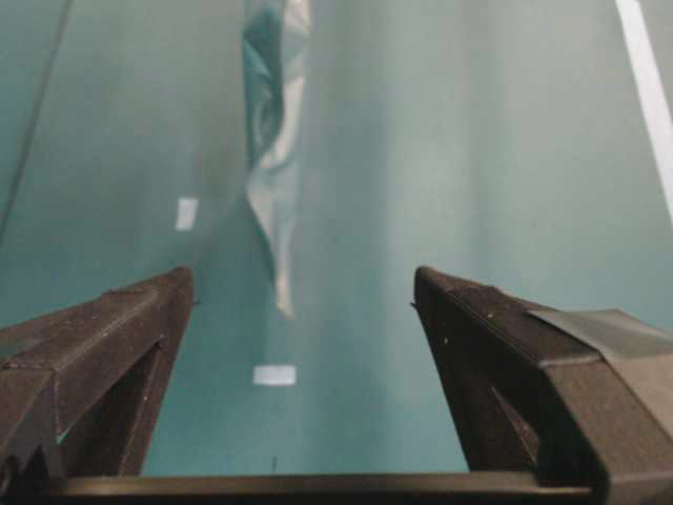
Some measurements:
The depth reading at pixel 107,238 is 28.4 cm.
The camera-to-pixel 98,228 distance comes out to 28.6 cm.
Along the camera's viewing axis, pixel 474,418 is 12.7 cm out.
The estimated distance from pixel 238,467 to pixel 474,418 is 14.2 cm.
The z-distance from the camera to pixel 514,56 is 34.1 cm.
